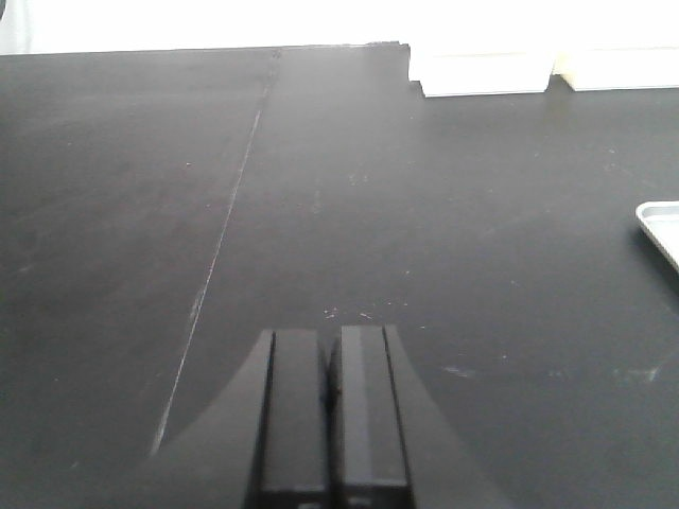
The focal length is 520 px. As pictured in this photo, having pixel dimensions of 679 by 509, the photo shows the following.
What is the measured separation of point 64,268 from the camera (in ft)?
1.194

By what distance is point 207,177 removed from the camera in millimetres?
457

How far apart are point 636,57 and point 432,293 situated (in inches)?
15.44

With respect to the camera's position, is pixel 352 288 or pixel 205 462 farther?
pixel 352 288

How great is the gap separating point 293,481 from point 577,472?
210 millimetres

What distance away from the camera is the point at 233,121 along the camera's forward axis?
550mm

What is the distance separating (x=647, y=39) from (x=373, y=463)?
0.586 m

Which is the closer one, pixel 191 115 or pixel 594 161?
pixel 594 161

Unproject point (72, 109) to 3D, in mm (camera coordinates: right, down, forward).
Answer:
(-286, -139, 593)

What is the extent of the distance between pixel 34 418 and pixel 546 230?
0.336 m

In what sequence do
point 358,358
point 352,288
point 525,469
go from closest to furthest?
point 358,358 → point 525,469 → point 352,288

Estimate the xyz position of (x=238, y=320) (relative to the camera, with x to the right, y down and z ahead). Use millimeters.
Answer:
(-54, 53, 317)

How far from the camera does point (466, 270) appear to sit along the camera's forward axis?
0.343 m

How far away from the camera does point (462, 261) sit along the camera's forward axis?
1.152ft

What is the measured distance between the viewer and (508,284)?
33.0 cm

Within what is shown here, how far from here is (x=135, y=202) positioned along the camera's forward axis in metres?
0.430

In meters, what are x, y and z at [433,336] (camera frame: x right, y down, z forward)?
(0.061, 0.059, 0.299)

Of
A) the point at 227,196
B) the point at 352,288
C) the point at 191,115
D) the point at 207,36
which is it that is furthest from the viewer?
the point at 207,36

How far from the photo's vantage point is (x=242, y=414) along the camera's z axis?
0.273 ft

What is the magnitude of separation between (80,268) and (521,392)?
29.1 centimetres

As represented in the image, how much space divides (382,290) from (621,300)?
142 millimetres

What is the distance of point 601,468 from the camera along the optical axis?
0.769ft

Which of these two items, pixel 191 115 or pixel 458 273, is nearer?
pixel 458 273
